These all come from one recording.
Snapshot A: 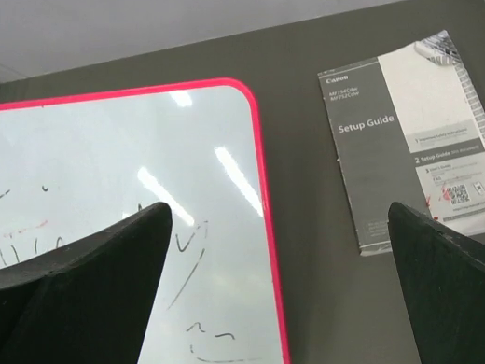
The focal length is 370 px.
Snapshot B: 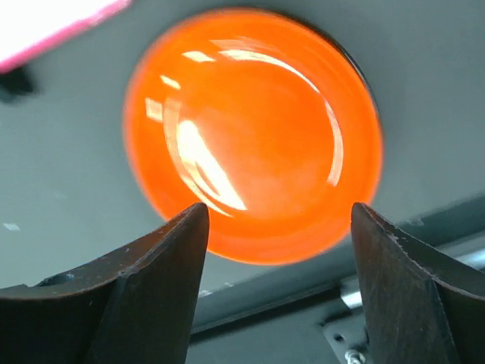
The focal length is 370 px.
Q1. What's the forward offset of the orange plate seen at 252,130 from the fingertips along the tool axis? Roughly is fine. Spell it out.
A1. eight centimetres

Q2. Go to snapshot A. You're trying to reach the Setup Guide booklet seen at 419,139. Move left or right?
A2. right

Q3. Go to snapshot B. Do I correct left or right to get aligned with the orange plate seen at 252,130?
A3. left

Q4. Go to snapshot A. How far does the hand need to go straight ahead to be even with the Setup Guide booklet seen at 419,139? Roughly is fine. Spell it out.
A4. twenty-three centimetres

